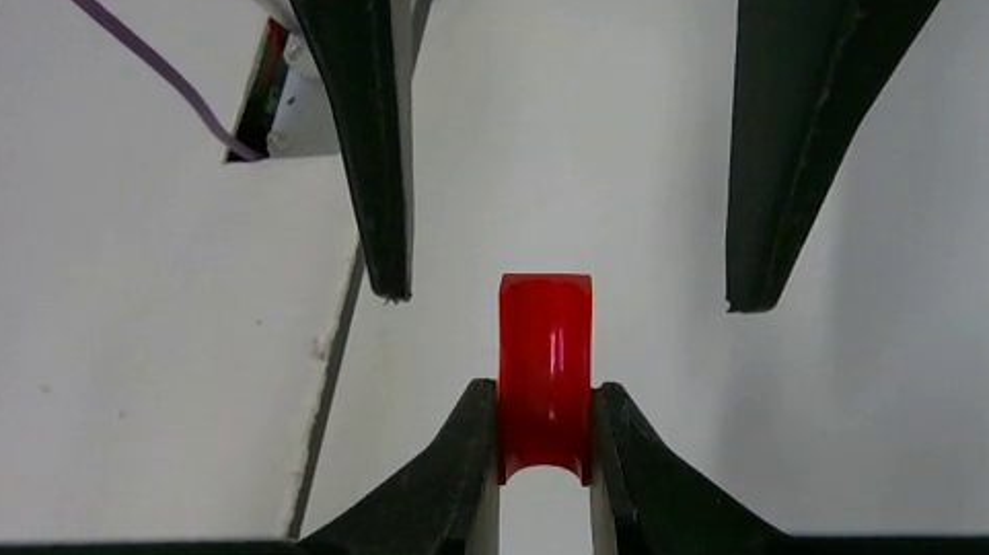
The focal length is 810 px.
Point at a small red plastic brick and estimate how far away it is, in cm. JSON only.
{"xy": [543, 389], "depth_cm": 13.7}
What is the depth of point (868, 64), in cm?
11.7
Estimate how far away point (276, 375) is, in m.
0.460
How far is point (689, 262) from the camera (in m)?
0.382
